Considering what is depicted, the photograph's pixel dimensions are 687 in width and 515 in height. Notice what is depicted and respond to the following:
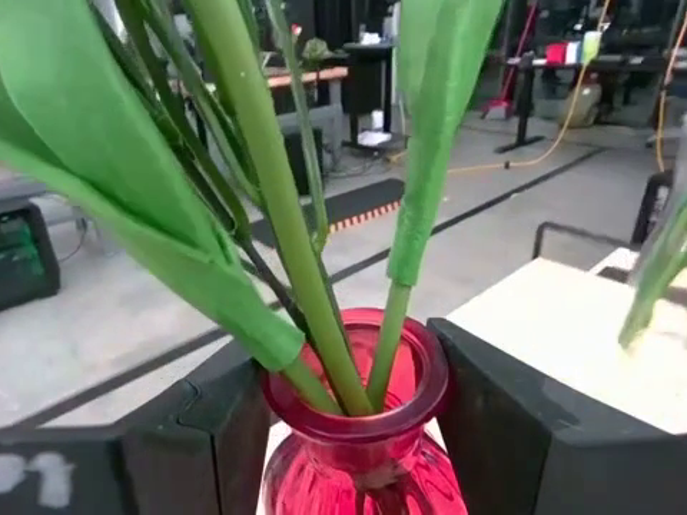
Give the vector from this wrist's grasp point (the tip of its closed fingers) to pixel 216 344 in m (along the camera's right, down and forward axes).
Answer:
(-0.555, 0.357, 1.869)

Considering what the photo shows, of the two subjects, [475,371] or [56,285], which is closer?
[475,371]

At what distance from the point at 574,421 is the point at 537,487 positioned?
0.011 meters

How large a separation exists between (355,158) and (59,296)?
9.065 ft

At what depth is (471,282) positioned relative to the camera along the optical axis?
2328mm

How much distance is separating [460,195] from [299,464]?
344.0cm

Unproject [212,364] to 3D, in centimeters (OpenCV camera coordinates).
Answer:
(-2.3, 1.9, 7.9)

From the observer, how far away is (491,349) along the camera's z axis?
0.295 ft

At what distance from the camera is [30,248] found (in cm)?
222.6

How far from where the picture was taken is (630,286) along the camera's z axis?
0.300 m

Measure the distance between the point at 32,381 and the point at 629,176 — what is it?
4.049 m

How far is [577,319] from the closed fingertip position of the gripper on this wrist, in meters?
0.273

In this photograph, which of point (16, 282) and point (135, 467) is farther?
point (16, 282)

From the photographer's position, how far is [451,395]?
0.092 meters

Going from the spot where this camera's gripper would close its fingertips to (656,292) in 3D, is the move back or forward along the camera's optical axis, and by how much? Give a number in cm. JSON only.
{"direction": "forward", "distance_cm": 17.6}

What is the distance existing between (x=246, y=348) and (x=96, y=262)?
9.697ft

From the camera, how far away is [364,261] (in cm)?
261.6

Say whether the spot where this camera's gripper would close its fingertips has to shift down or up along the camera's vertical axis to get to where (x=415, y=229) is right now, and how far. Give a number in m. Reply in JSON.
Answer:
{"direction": "up", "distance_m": 0.025}

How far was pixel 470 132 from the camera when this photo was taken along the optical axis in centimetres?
496.7

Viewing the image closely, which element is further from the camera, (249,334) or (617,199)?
(617,199)

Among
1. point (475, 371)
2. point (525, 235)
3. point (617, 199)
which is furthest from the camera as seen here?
point (617, 199)

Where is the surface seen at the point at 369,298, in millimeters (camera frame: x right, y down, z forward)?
(126, 202, 2299)

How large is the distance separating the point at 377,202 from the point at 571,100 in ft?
7.930

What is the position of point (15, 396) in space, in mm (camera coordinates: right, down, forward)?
(-1260, 536, 1674)

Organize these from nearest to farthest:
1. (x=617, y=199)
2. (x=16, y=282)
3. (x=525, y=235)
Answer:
(x=16, y=282), (x=525, y=235), (x=617, y=199)

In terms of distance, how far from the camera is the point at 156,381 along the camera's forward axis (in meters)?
1.781

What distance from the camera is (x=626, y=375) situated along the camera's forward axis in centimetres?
27.8
